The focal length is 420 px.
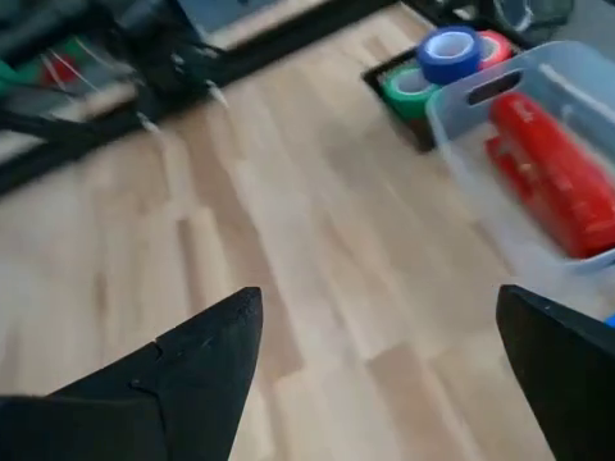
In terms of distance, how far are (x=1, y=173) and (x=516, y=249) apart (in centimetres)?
72.4

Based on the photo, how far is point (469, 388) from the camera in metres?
0.281

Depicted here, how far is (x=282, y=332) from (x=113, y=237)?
270mm

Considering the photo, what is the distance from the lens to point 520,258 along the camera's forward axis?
1.057 ft

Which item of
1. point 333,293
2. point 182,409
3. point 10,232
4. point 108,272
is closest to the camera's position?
point 182,409

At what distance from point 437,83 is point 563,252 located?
204mm

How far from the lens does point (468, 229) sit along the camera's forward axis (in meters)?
0.354

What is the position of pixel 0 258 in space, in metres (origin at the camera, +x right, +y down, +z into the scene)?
(-0.391, 0.035, 0.565)

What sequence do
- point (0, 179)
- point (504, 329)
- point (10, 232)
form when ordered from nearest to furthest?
point (504, 329) → point (10, 232) → point (0, 179)

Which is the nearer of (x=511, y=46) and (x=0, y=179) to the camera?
(x=511, y=46)

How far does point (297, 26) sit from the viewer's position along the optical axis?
64.0 cm

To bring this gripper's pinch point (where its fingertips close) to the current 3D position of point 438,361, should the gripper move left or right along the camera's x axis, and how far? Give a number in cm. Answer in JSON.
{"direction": "right", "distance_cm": 7.7}

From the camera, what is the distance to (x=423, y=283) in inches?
13.38

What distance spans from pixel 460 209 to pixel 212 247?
0.841 ft

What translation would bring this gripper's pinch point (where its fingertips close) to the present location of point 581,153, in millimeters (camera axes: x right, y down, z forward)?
(166, -72, 157)

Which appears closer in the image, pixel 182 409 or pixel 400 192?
pixel 182 409

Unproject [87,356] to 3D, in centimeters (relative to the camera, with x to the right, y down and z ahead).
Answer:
(-21.1, 12.2, 41.9)

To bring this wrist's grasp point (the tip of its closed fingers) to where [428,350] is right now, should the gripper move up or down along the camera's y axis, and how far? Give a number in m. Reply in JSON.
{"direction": "down", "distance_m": 0.073}

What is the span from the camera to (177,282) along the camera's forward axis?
1.430ft

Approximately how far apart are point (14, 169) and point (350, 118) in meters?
0.518

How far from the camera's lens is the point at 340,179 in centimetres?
44.2

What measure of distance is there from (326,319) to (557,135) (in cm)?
23.1

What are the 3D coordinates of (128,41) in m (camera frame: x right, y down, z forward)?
(-0.227, -0.242, 0.548)

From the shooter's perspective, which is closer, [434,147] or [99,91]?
[434,147]

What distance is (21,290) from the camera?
0.513 meters

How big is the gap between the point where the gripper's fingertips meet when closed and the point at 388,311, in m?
0.239

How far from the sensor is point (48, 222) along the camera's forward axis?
576 millimetres
